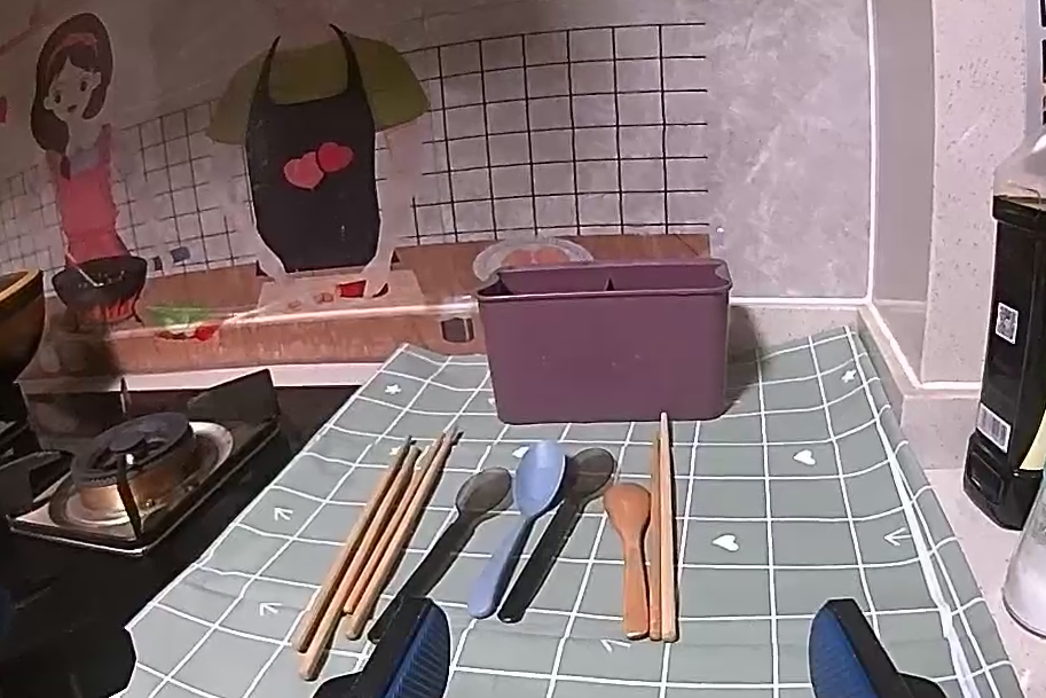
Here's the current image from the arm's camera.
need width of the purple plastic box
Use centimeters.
18.2 centimetres
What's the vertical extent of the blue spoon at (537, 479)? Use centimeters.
2.0 centimetres
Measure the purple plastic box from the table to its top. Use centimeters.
10.4 centimetres
